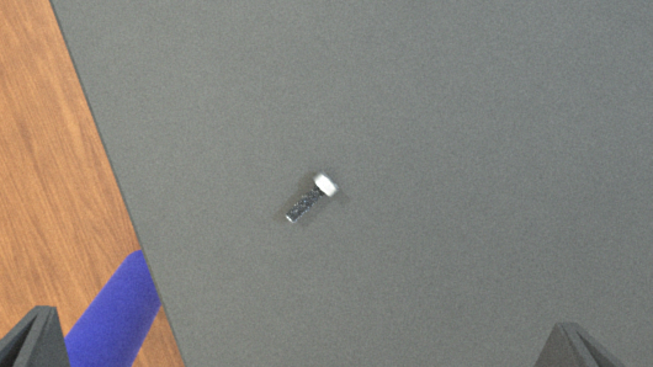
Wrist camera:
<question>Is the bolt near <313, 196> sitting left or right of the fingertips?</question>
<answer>right</answer>
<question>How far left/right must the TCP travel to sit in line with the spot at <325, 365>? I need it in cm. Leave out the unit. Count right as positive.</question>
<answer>+2.3</answer>
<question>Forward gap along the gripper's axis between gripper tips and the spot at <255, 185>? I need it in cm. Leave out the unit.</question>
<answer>14.9</answer>
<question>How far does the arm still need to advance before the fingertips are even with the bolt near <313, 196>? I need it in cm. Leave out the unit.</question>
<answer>14.0</answer>
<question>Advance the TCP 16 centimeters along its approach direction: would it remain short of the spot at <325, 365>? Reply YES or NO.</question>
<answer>NO</answer>
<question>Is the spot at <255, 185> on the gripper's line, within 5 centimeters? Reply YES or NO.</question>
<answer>NO</answer>
